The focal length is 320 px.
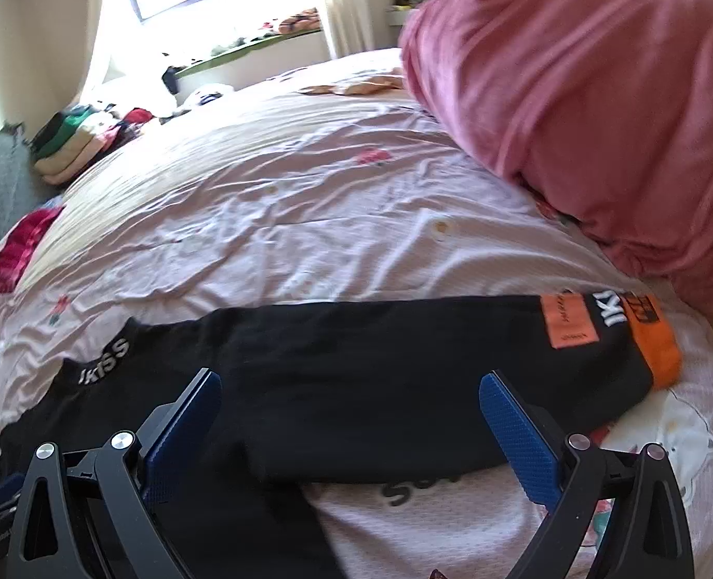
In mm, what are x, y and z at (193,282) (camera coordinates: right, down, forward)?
(-187, -8, 333)

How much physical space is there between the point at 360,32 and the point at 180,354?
9.264ft

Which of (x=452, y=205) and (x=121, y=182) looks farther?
(x=121, y=182)

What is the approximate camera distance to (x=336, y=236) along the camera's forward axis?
332 mm

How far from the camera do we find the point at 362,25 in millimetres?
1979

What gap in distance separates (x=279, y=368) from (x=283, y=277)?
0.104m

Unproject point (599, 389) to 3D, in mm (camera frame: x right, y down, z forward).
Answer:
(169, 70, 166)

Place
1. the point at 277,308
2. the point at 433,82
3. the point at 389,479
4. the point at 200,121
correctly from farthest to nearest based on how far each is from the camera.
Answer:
1. the point at 200,121
2. the point at 433,82
3. the point at 277,308
4. the point at 389,479

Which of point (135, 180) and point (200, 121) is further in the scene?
point (200, 121)

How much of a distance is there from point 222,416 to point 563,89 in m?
0.383

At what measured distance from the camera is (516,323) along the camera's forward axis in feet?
0.722

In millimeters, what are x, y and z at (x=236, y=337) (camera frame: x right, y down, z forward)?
(-104, 42, 260)

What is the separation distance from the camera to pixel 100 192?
764mm

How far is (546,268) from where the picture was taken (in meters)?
0.247

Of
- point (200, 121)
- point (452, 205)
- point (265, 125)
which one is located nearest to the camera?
point (452, 205)

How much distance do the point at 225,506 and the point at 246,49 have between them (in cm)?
283.7

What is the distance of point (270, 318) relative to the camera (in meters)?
0.268

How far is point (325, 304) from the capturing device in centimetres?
26.6

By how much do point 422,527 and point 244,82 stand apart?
9.300 ft

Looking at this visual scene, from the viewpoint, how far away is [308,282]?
0.294 metres

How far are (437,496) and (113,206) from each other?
867 millimetres

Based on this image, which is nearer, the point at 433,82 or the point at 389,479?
the point at 389,479

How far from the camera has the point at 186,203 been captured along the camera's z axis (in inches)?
18.24
